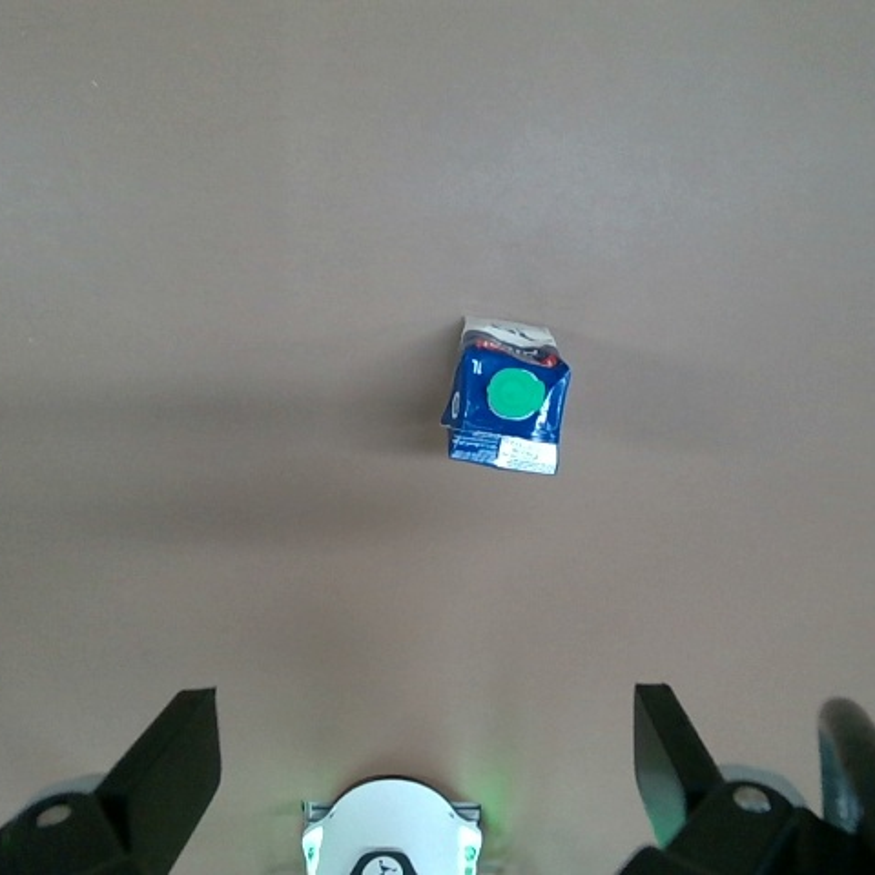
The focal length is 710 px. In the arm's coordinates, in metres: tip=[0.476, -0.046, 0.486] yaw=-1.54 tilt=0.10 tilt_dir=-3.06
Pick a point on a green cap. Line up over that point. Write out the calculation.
Green cap: pixel (514, 391)
Going straight down, the gripper lands at: (448, 431)
Offset right in the picture ≈ 0.043 m
Offset up in the picture ≈ 0.028 m
Picture right, in the arm's axes = (cos(yaw), sin(yaw)) = (cos(-1.54), sin(-1.54)) = (0.031, -1.000)
Picture up, in the arm's axes = (-sin(yaw), cos(yaw)) = (1.000, 0.031)
Move = offset right * picture right + offset up * picture up = 0.043 * (0.031, -1.000) + 0.028 * (1.000, 0.031) = (0.029, -0.042) m
Target = tip + move = (0.476, -0.046) + (0.029, -0.042) = (0.505, -0.088) m
Distance to move = sqrt(0.029^2 + (-0.042)^2) = 0.051 m
Lined up before the move (within 0.02 m)? 0.051 >= 0.02, so no
